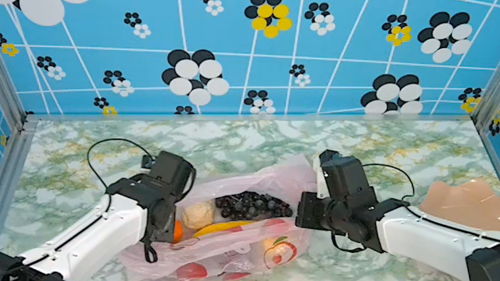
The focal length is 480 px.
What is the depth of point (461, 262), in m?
0.558
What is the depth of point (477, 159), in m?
1.141
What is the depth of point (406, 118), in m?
1.248
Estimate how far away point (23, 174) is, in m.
1.122
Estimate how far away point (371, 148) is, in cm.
116.4
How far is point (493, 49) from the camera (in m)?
1.113
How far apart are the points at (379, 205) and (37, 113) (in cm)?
90.2
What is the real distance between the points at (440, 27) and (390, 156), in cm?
30.8
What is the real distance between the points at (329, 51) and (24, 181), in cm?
75.7
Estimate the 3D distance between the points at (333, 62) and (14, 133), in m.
0.820
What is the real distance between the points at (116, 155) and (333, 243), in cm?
56.4
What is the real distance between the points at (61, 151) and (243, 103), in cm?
46.6
